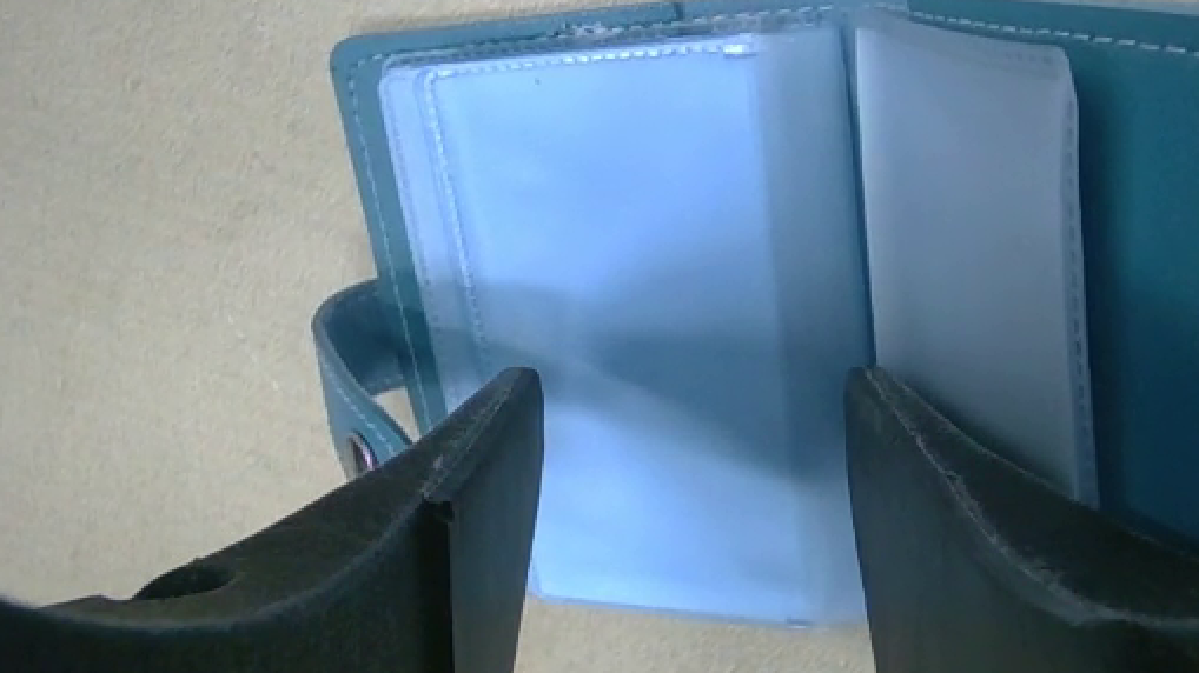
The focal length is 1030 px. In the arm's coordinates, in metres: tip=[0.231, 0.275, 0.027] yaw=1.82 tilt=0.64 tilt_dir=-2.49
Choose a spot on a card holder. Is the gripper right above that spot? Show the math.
Card holder: at (729, 196)
Where the gripper would land: (708, 364)
Offset right in the image ≈ 0.004 m
Offset up in the image ≈ 0.027 m
Image right, in the arm's axes = (cos(yaw), sin(yaw)) = (cos(1.82), sin(1.82)) = (-0.247, 0.969)
Image up, in the arm's axes = (-sin(yaw), cos(yaw)) = (-0.969, -0.247)
Move = offset right · image right + offset up · image up = 0.004 · (-0.247, 0.969) + 0.027 · (-0.969, -0.247) = (-0.027, -0.003) m
New position = tip + move = (0.231, 0.275) + (-0.027, -0.003) = (0.204, 0.272) m
Distance to move = √((-0.027)² + (-0.003)²) = 0.027 m
Lined up (within 0.02 m)? 0.027 ≥ 0.02, so no
